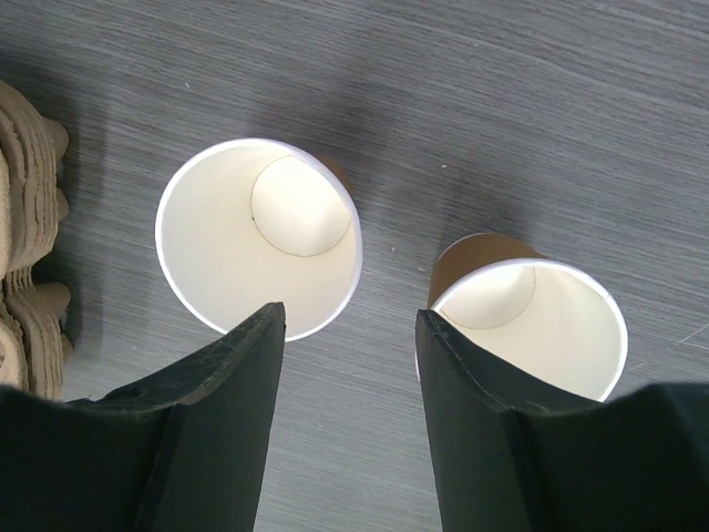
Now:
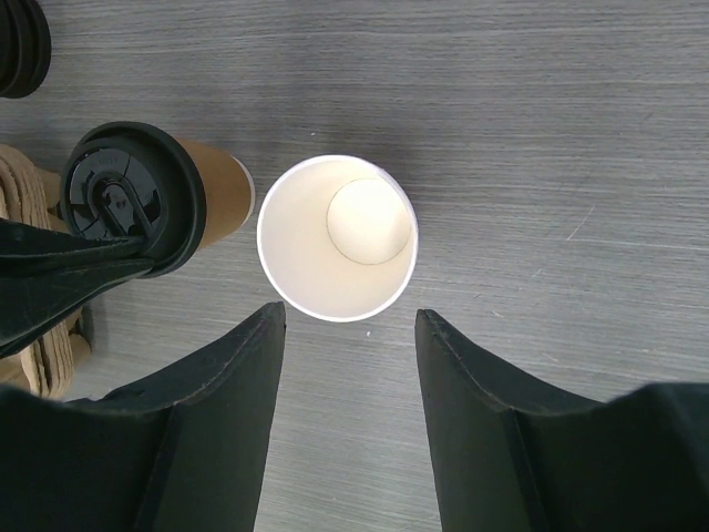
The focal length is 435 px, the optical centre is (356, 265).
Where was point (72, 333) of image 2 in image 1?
[54, 332]
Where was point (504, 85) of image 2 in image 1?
[682, 173]
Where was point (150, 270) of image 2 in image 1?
moved
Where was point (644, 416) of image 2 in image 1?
on the gripper
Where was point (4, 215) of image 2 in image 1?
[6, 201]
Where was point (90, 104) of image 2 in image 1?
[130, 40]
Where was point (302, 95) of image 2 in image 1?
[445, 117]
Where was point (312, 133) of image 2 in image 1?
[444, 166]
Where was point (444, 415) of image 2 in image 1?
on the gripper
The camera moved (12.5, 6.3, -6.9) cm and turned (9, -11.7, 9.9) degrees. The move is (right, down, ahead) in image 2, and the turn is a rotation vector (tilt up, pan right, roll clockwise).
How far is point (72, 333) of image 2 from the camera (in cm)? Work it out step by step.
In image 1: (54, 332)
Lens distortion: small
Without the rotation = (54, 332) rotated by (-9, 11.7, -9.9) degrees = (181, 434)
Parallax in x = 181 - 72 = 109 px
Pixels from centre = 181 - 356 = -175 px
Depth = (focal length · move right - pixels from centre · move ahead) / parallax = (435 · 12.5 - (-175) · (-6.9)) / 109 = (5437.5 - 1207.5) / 109 = 4230 / 109 = 38.8 cm
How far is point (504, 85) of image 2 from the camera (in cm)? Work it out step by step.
In image 1: (682, 173)
Lens distortion: small
Without the rotation = (682, 173) rotated by (-9, 11.7, -9.9) degrees = (812, 160)
Parallax in x = 812 - 504 = 308 px
Pixels from centre = 812 - 356 = 456 px
Depth = (focal length · move right - pixels from centre · move ahead) / parallax = (435 · 12.5 - 456 · (-6.9)) / 308 = (5437.5 - (-3146.4)) / 308 = 8583.9 / 308 = 27.9 cm
